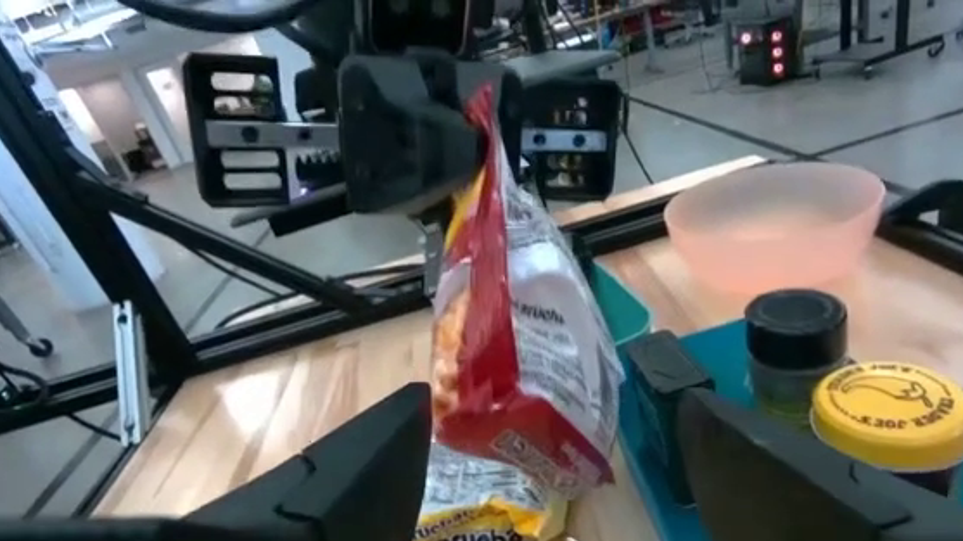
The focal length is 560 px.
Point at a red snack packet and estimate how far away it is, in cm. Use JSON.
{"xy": [526, 363], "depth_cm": 13.0}
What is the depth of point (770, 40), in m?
4.726
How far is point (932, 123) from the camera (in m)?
3.105
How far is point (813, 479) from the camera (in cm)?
6.8
